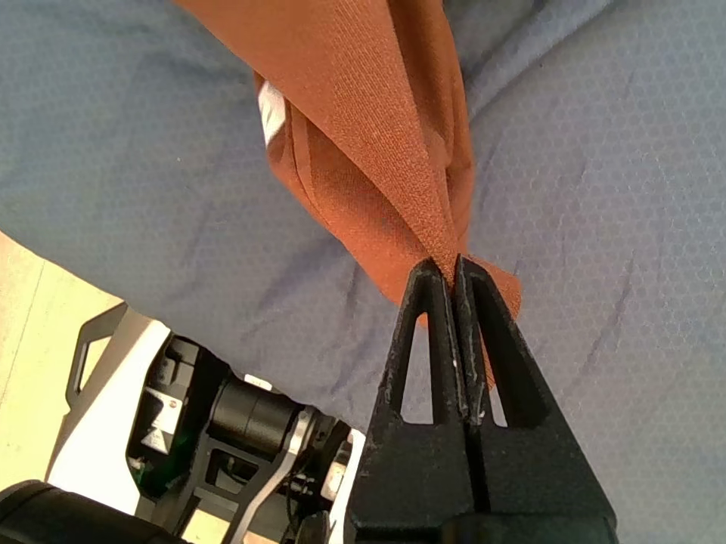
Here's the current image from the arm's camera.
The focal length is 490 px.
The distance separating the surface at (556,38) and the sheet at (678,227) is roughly twelve centimetres.
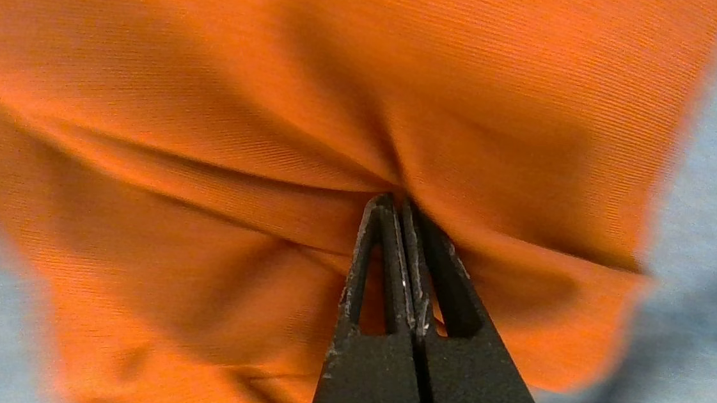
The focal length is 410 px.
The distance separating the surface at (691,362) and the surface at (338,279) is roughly twelve centimetres.
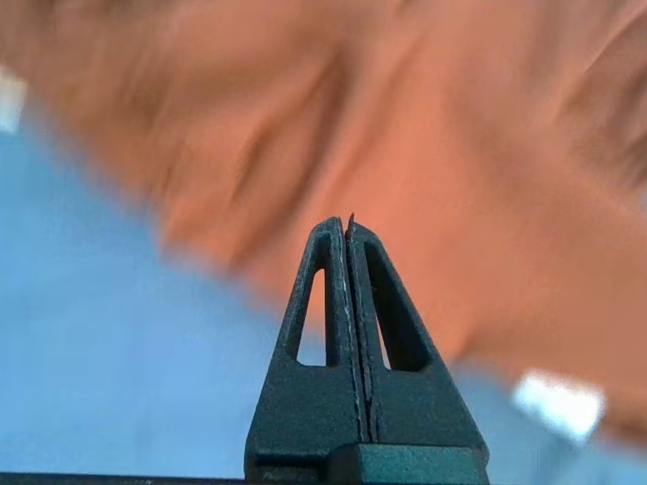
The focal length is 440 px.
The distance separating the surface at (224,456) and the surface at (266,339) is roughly seven centimetres.
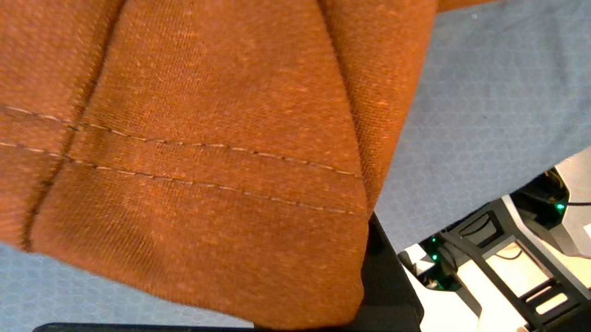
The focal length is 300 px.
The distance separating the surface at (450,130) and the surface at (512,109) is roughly three centimetres.
